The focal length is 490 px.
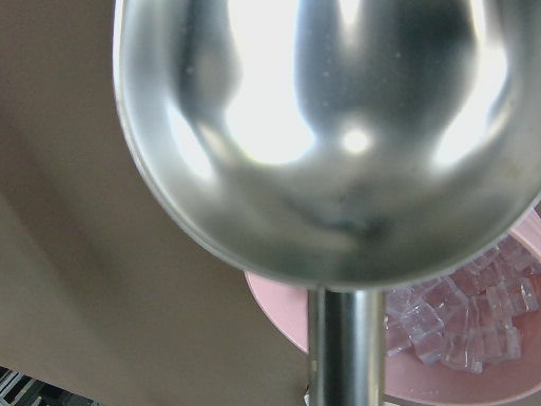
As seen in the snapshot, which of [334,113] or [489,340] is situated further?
[489,340]

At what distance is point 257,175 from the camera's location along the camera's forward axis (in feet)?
0.381

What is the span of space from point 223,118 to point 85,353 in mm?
892

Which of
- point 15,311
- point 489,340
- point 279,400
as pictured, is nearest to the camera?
point 489,340

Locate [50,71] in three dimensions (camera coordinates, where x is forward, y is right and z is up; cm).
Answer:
(44.1, -19.3, 11.6)

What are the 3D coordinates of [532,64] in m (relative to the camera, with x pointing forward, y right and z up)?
(0.114, 0.062, 0.033)

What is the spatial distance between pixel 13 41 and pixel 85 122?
0.289 ft

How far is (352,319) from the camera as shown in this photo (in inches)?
3.88

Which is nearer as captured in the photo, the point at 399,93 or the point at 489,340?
the point at 399,93

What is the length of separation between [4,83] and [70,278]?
0.320m

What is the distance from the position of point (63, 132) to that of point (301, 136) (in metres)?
0.431

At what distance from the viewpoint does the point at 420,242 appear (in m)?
0.112

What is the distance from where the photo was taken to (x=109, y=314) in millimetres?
736

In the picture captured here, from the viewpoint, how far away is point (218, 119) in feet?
0.383

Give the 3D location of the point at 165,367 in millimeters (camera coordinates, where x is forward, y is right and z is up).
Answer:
(774, -165, -259)

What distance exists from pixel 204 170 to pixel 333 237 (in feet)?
0.112

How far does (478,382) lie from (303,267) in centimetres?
27.0

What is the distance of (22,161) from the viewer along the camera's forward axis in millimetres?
560

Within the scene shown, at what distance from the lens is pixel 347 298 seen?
0.323 ft

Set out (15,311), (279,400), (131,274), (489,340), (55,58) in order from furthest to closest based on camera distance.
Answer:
(15,311) > (279,400) > (131,274) > (55,58) > (489,340)

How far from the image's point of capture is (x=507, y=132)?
0.371 ft

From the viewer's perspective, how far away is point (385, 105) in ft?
0.381

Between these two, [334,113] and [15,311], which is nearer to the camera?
[334,113]
